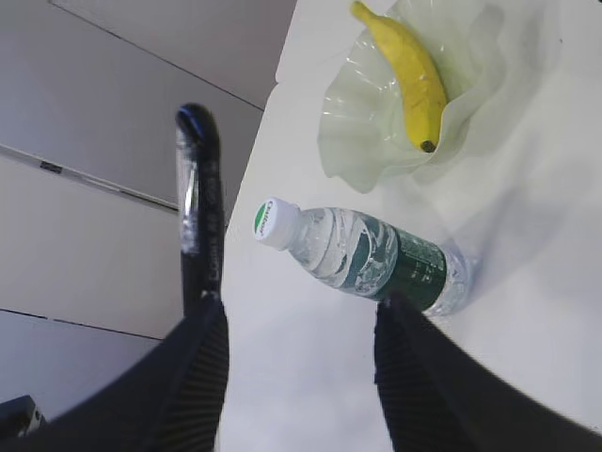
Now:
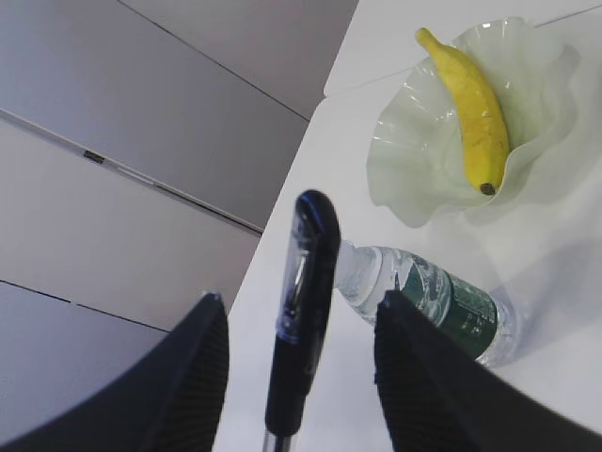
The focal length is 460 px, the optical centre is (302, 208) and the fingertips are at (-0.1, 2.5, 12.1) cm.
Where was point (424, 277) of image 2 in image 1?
[371, 233]
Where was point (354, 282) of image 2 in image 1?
[305, 246]
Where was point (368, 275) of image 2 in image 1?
[319, 238]
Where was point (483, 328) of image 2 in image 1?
[432, 275]
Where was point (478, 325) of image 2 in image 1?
[427, 273]
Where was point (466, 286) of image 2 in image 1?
[412, 238]
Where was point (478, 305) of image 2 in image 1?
[426, 254]
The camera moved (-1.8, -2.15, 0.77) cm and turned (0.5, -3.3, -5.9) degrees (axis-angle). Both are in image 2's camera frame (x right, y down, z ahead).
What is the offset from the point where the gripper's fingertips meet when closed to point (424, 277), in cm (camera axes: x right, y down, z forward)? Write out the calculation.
In image 1: (371, 233)
Lens distortion: small
Without the rotation = (371, 233) rotated by (-0.5, 3.3, 5.9) degrees = (395, 246)
Disparity in y = 246 - 277 = -31 px
Pixels from centre = 246 - 208 = 38 px
Depth = (focal length · move down - pixels from centre · move ahead) / disparity = (460 · (-2.15) - 38 · 0.77) / (-31) = (-989 - 29.26) / (-31) = -1018.26 / (-31) = 32.8 cm
Right of the camera = (x - centre x) · depth / focal length = (424 - 302) · 32.8 / 460 = 8.7 cm
Down from the camera = (y - centre y) · depth / focal length = (277 - 208) · 32.8 / 460 = 4.9 cm
From the fingertips = (right, down, depth) - fingertips = (8.7, 4.9, 32.8) - (-0.1, 2.5, 12.1) = (8.8, 2.4, 20.7) cm
Would the fingertips close on that exact spot? no
